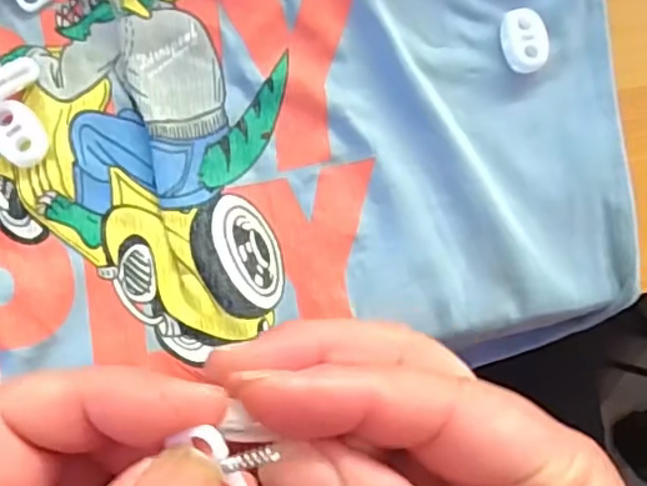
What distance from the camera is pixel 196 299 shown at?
0.22 metres

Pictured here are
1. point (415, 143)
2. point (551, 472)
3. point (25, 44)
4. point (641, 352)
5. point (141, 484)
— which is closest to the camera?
point (141, 484)

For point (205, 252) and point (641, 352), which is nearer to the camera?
point (205, 252)

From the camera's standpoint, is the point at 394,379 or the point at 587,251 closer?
the point at 394,379

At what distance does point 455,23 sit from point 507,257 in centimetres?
8.5

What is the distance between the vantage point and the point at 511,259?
24.7 cm

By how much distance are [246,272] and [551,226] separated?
0.358 feet

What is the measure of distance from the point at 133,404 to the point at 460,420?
2.56 inches

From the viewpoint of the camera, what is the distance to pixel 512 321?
0.812ft

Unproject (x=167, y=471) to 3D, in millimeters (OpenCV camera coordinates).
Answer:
(-29, 42, 125)

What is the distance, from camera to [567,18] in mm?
261

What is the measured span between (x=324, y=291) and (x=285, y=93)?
2.66 inches

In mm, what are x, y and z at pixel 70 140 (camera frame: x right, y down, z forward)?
(-80, -32, 219)

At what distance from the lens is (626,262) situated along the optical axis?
255mm

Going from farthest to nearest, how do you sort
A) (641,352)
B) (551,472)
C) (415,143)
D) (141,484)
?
(641,352) > (415,143) > (551,472) > (141,484)

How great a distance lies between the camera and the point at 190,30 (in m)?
0.23

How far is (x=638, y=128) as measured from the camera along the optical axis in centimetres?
31.0

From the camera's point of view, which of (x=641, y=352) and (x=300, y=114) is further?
(x=641, y=352)

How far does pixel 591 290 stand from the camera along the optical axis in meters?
0.26

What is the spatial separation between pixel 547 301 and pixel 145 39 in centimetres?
16.2

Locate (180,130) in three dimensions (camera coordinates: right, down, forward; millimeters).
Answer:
(-47, -37, 229)

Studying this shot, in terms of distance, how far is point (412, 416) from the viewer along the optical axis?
0.14m
